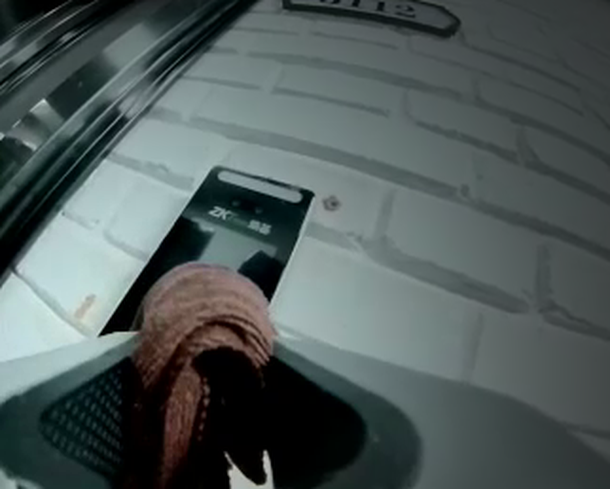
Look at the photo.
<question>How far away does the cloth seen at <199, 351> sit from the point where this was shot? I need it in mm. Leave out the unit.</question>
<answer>76</answer>
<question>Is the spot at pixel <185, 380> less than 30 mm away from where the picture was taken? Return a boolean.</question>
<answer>False</answer>
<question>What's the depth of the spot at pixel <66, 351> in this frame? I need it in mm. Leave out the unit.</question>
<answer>70</answer>
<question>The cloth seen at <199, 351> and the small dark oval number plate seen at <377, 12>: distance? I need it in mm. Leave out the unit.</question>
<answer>459</answer>
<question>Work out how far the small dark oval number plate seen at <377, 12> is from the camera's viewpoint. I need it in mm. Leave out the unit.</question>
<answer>338</answer>
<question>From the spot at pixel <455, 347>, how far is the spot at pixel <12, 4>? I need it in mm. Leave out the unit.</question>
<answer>2450</answer>
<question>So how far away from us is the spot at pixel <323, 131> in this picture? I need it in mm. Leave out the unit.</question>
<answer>234</answer>
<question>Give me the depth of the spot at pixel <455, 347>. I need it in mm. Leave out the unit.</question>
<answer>170</answer>
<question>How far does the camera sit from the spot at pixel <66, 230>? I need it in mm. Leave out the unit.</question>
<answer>170</answer>
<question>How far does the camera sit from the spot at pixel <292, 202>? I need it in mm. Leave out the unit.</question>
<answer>171</answer>
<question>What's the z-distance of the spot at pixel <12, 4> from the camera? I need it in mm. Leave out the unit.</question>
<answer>751</answer>
